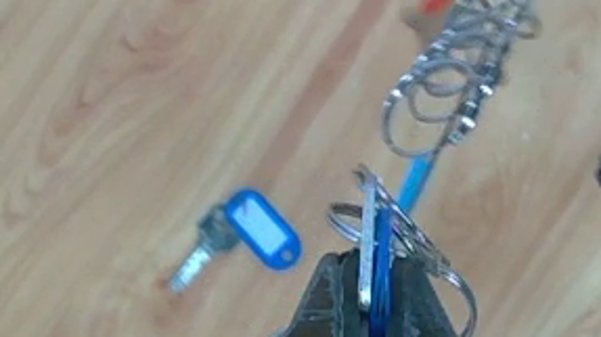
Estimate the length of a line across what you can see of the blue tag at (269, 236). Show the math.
True span ≈ 4.8 cm
Edge pixels: (232, 196), (294, 264)
Span in the image = √((294 − 232)² + (264 − 196)²) = 92 px
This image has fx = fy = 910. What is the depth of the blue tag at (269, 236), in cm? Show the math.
Distance from the camera = focal length × true span / span in the image = 910 × 4.8 / 92 = 47.5 cm
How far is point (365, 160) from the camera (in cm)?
47.4
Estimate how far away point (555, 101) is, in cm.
46.5
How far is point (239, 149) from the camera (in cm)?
48.2
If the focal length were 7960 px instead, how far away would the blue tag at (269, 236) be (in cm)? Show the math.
Distance from the camera = focal length × true span / span in the image = 7960 × 4.8 / 92 = 415.3 cm
